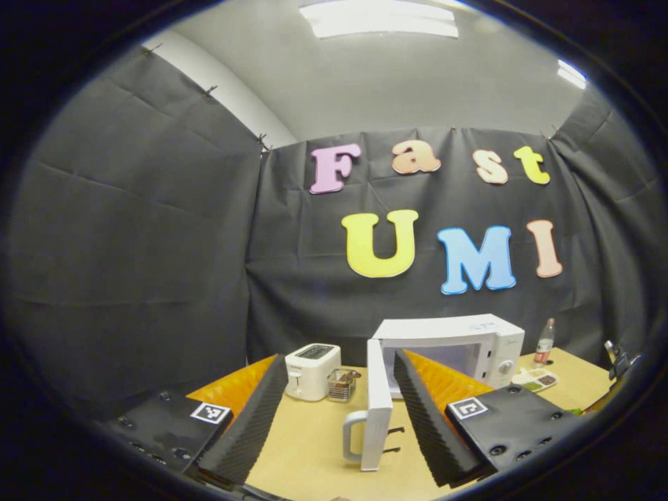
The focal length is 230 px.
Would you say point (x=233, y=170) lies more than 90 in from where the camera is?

no

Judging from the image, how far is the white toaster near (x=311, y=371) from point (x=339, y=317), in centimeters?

around 38 cm

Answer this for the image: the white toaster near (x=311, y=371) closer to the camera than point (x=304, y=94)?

yes

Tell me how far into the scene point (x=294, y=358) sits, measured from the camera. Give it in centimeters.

around 60 cm

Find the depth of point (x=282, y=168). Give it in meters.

around 1.23 m

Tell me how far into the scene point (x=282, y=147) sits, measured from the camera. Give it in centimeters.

around 129 cm

